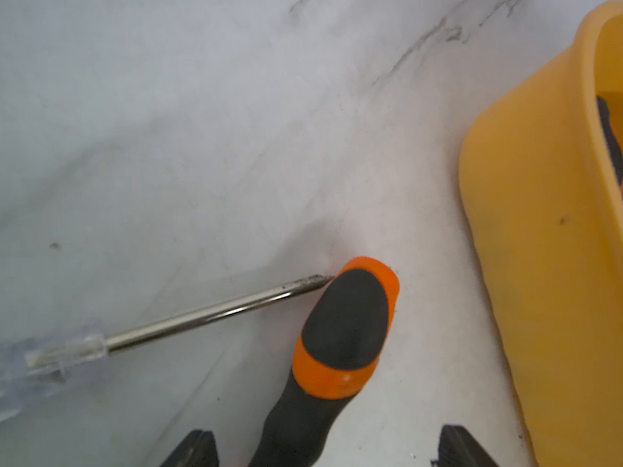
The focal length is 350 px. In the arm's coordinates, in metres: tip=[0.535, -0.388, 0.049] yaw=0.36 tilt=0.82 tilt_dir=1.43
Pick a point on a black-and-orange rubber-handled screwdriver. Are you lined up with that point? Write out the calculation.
Black-and-orange rubber-handled screwdriver: pixel (320, 377)
Where the gripper would land if lowered vertically: (313, 439)
Offset right in the image ≈ 0.002 m
Offset up in the image ≈ 0.015 m
Image right, in the arm's axes = (cos(yaw), sin(yaw)) = (cos(0.36), sin(0.36)) = (0.936, 0.352)
Image up, in the arm's axes = (-sin(yaw), cos(yaw)) = (-0.352, 0.936)
Move = offset right * image right + offset up * image up = 0.002 * (0.936, 0.352) + 0.015 * (-0.352, 0.936) = (-0.003, 0.015) m
New position = tip + move = (0.535, -0.388) + (-0.003, 0.015) = (0.532, -0.373) m
Distance to move = sqrt((-0.003)^2 + 0.015^2) = 0.015 m
Lined up (within 0.02 m)? 0.015 < 0.02, so yes
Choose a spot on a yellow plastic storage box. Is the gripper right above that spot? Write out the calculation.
Yellow plastic storage box: pixel (533, 251)
Where the gripper would land if lowered vertically: (313, 439)
Offset right in the image ≈ 0.084 m
Offset up in the image ≈ 0.053 m
Image right, in the arm's axes = (cos(yaw), sin(yaw)) = (cos(0.36), sin(0.36)) = (0.936, 0.352)
Image up, in the arm's axes = (-sin(yaw), cos(yaw)) = (-0.352, 0.936)
Move = offset right * image right + offset up * image up = 0.084 * (0.936, 0.352) + 0.053 * (-0.352, 0.936) = (0.060, 0.079) m
New position = tip + move = (0.535, -0.388) + (0.060, 0.079) = (0.595, -0.309) m
Distance to move = sqrt(0.060^2 + 0.079^2) = 0.099 m
Lined up (within 0.02 m)? 0.099 >= 0.02, so no
